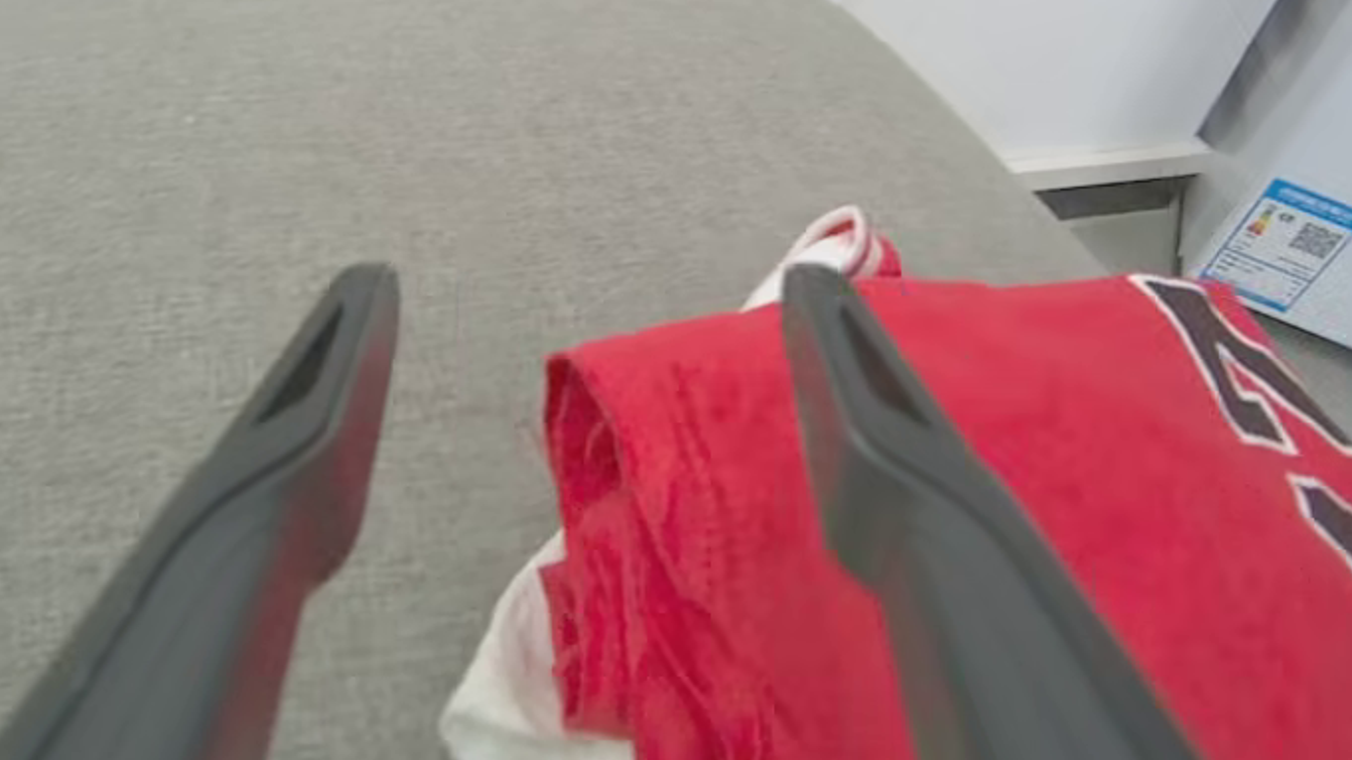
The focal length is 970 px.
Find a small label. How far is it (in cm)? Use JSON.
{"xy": [1283, 241], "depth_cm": 76.2}
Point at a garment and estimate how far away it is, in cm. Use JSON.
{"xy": [1100, 489], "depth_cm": 16.5}
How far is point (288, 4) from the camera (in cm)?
35.6
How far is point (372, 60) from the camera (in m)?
0.320
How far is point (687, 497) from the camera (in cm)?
14.5
